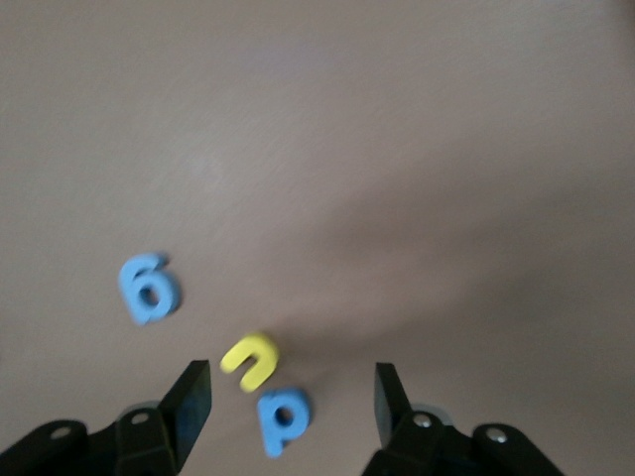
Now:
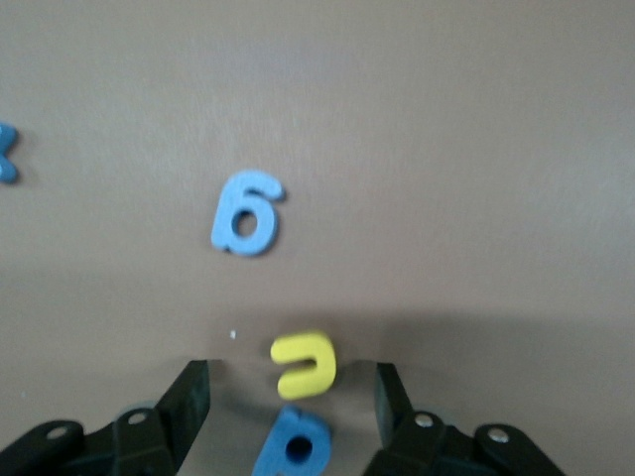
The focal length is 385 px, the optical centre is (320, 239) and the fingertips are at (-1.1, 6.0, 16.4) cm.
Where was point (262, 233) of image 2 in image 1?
[165, 295]
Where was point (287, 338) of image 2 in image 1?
[228, 352]
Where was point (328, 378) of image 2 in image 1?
[272, 364]
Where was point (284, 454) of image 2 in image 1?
[276, 425]
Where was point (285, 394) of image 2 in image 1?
[249, 387]
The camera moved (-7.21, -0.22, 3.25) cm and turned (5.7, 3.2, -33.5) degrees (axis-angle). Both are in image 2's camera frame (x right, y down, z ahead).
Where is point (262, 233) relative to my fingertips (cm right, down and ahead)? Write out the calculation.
Match in image 1: (165, 295)
Lens distortion: small
With the camera's turn undone = (165, 295) rotated by (-5.7, -3.2, 33.5) degrees = (123, 229)
Disparity in x = 123 - 262 = -139 px
Pixels from centre = 123 - 320 = -197 px
Depth = (focal length * move right - pixels from centre * move ahead) / disparity = (385 * (-7.21) - (-197) * 3.25) / (-139) = (-2775.85 - (-640.25)) / (-139) = -2135.6 / (-139) = 15.4 cm
Right of the camera = (x - centre x) * depth / focal length = (262 - 320) * 15.4 / 385 = -2.3 cm
Down from the camera = (y - centre y) * depth / focal length = (233 - 239) * 15.4 / 385 = -0.2 cm
Offset = (right, down, depth) - fingertips = (-2.3, -0.2, 15.4) - (-1.1, 6.0, 16.4) = (-1.2, -6.2, -1.0) cm
Would closing now pinch that exact spot? no
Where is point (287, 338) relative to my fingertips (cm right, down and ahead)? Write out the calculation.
Match in image 1: (228, 352)
Lens distortion: small
With the camera's turn undone = (228, 352) rotated by (-5.7, -3.2, 33.5) degrees = (142, 315)
Disparity in x = 142 - 287 = -145 px
Pixels from centre = 142 - 320 = -178 px
Depth = (focal length * move right - pixels from centre * move ahead) / disparity = (385 * (-7.21) - (-178) * 3.25) / (-145) = (-2775.85 - (-578.5)) / (-145) = -2197.35 / (-145) = 15.2 cm
Right of the camera = (x - centre x) * depth / focal length = (287 - 320) * 15.2 / 385 = -1.3 cm
Down from the camera = (y - centre y) * depth / focal length = (338 - 239) * 15.2 / 385 = 3.9 cm
Offset = (right, down, depth) - fingertips = (-1.3, 3.9, 15.2) - (-1.1, 6.0, 16.4) = (-0.2, -2.1, -1.2) cm
Would closing now pinch that exact spot? no
